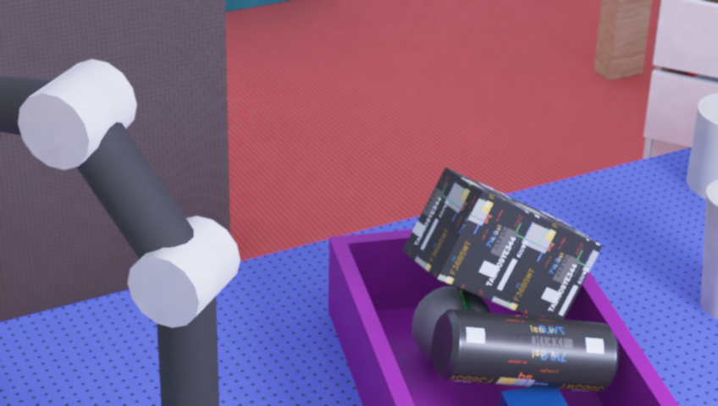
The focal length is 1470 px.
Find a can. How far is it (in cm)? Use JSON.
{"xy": [524, 351], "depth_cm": 108.0}
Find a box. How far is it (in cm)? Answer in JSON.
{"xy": [500, 248], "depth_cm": 112.9}
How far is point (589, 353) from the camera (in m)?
1.09
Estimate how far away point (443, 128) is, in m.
3.44
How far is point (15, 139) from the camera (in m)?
2.55
